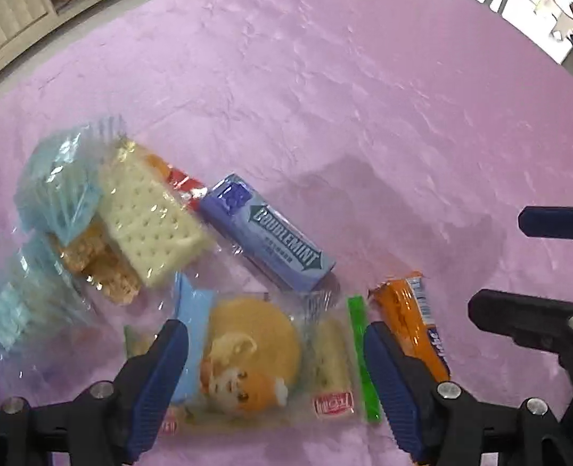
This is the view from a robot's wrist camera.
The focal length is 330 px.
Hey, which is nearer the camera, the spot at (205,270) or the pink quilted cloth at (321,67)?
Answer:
I'd say the spot at (205,270).
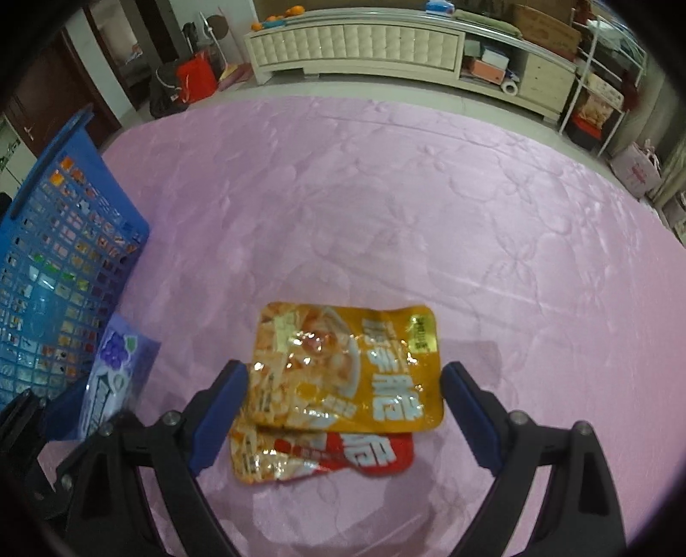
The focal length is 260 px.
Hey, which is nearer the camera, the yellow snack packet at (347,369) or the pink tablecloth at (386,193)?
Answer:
I'd say the yellow snack packet.
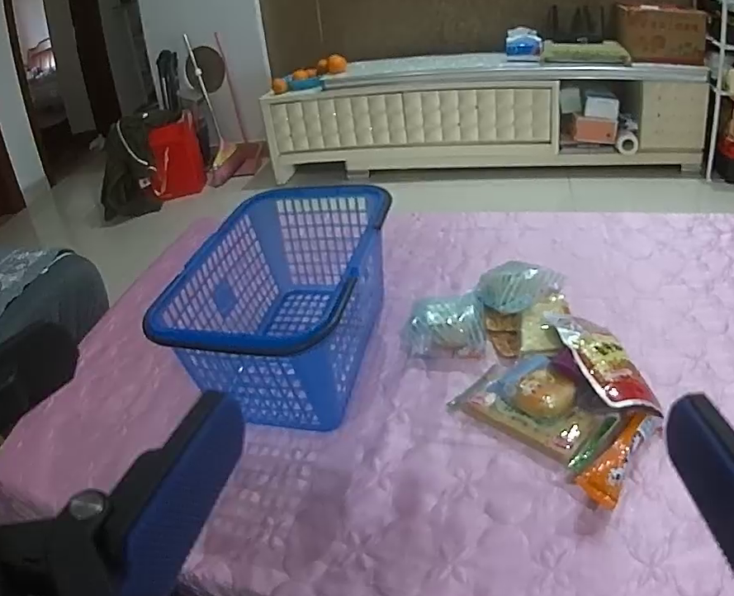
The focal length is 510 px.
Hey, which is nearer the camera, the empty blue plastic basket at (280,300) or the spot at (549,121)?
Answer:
I'd say the empty blue plastic basket at (280,300).
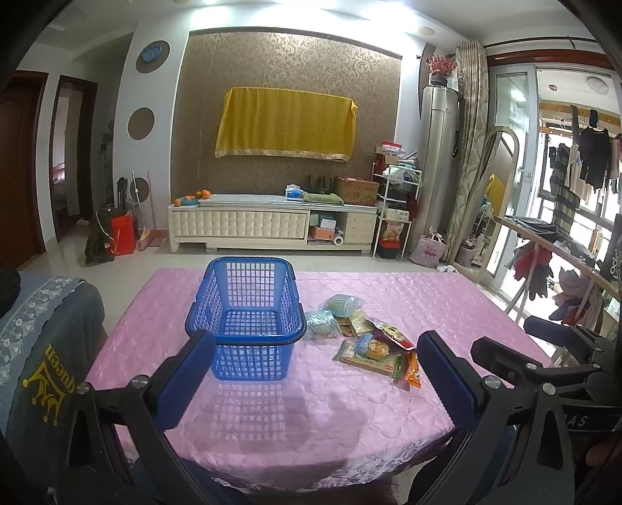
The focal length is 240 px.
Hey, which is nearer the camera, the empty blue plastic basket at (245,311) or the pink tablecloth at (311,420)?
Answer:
I'd say the pink tablecloth.
